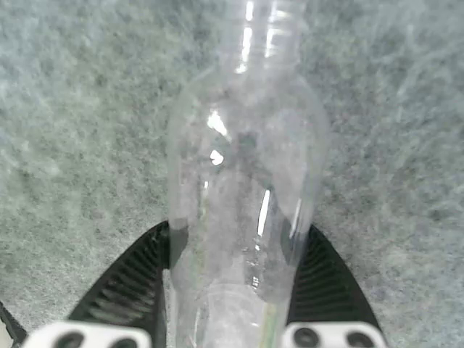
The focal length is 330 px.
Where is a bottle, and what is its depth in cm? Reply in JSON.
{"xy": [249, 128], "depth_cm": 10.2}
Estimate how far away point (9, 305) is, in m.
0.17
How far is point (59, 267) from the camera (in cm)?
15.6
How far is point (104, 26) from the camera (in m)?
0.10
